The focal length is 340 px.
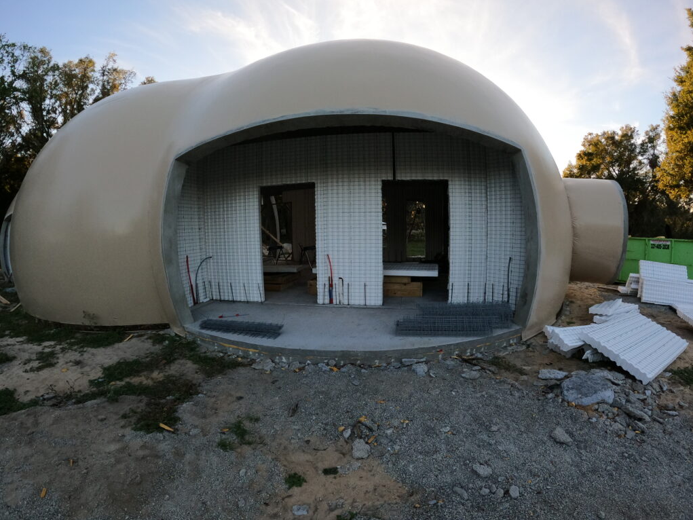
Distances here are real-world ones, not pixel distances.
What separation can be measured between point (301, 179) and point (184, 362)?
3.84m

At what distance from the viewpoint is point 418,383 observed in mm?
4032

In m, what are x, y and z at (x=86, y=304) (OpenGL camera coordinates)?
(-4.56, -0.78, -5.88)

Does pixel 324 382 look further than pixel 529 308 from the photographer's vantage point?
No

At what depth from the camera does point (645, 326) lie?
5174 millimetres

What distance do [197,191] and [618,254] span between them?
818 cm

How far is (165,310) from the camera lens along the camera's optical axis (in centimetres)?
573

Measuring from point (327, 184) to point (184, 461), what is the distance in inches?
194

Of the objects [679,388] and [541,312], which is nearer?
[679,388]

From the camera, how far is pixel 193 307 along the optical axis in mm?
6865

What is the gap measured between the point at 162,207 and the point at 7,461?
350cm

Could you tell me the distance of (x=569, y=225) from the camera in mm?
5584

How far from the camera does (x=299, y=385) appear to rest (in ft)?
13.4

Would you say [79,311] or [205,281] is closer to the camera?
[79,311]

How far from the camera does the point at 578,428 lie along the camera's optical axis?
3.19 meters

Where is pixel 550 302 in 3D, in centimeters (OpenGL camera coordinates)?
(331, -69, -544)

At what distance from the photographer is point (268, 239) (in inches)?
631

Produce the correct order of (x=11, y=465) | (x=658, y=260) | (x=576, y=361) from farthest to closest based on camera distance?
(x=658, y=260) > (x=576, y=361) > (x=11, y=465)

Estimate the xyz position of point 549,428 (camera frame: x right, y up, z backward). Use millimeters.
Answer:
(1941, -1606, -3209)

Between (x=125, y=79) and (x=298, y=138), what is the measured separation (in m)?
22.6

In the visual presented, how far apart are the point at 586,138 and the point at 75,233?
95.9 ft

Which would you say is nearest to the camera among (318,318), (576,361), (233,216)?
(576,361)

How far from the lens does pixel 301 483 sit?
261 centimetres
